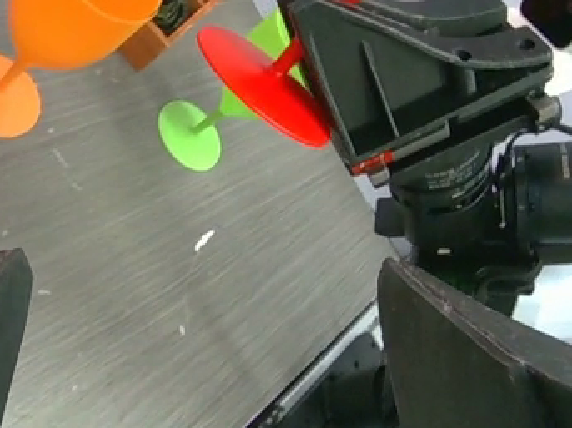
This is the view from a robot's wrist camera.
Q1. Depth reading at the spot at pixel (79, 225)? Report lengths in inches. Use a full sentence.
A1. The picture puts the spot at pixel (79, 225) at a depth of 19.5 in.

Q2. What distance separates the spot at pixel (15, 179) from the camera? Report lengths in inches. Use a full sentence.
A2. In this image, the depth of the spot at pixel (15, 179) is roughly 18.5 in.

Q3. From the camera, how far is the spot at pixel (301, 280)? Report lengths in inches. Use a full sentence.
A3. The spot at pixel (301, 280) is at a depth of 26.2 in.

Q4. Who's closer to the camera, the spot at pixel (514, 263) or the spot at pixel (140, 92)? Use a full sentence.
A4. Out of the spot at pixel (514, 263) and the spot at pixel (140, 92), closest to the camera is the spot at pixel (514, 263).

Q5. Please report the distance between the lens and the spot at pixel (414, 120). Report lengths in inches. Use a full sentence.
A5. From the lens, the spot at pixel (414, 120) is about 11.9 in away.

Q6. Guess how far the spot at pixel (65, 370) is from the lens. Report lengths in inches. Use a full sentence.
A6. The estimated depth of the spot at pixel (65, 370) from the camera is 17.5 in.

